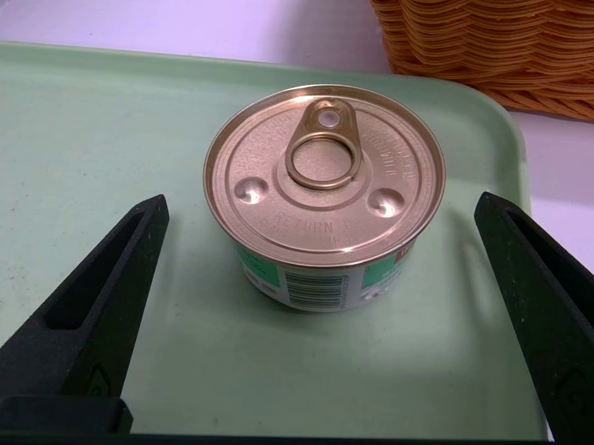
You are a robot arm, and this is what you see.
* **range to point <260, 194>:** 10.0 centimeters
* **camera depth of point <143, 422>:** 10.8 centimeters
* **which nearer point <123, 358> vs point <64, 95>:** point <123, 358>
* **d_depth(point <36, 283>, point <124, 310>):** 4.2 centimeters
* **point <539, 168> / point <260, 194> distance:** 11.9 centimeters
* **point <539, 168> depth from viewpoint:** 15.8 centimeters
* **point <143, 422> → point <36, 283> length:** 6.5 centimeters
